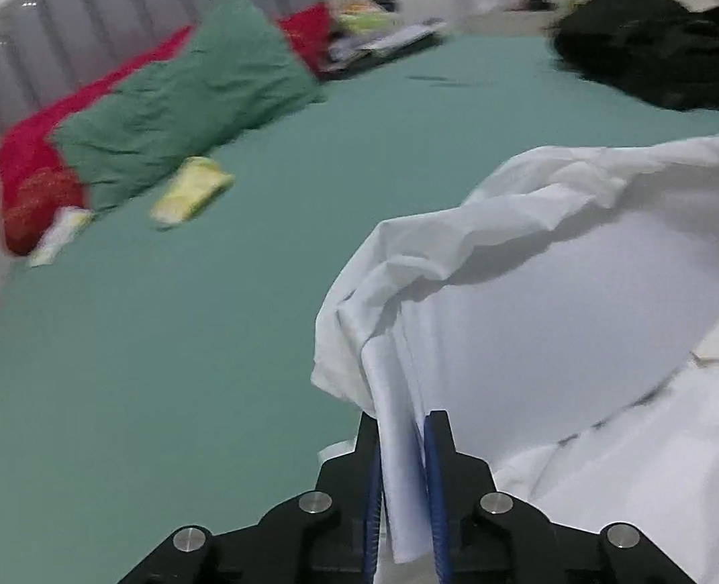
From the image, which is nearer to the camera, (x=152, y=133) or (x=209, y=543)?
(x=209, y=543)

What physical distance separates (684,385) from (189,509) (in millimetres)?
247

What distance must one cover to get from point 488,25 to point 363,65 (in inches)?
47.83

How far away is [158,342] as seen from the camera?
312 millimetres

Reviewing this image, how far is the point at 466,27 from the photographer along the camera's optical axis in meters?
1.78

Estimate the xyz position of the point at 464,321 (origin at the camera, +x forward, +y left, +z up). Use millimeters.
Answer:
(140, -36, -10)

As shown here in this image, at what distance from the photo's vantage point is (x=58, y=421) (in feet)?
0.93

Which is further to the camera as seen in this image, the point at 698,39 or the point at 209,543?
the point at 698,39

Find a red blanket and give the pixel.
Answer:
(38,171)

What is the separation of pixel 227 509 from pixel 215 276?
22.8 centimetres

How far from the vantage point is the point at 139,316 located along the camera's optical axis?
1.182 ft

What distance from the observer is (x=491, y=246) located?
0.459ft

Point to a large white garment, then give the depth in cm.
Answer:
[596,292], 14.5 cm

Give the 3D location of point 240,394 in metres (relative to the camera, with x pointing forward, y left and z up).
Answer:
(0.235, 0.072, -0.060)

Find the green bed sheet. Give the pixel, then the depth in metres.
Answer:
(152, 359), 0.297 metres

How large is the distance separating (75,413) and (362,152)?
0.41 metres

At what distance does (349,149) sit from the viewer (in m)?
0.50

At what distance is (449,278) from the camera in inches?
5.54

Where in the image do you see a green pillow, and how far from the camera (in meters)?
(186, 104), 0.791 meters

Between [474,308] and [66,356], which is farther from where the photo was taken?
[66,356]

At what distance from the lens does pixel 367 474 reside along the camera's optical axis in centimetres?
8.8
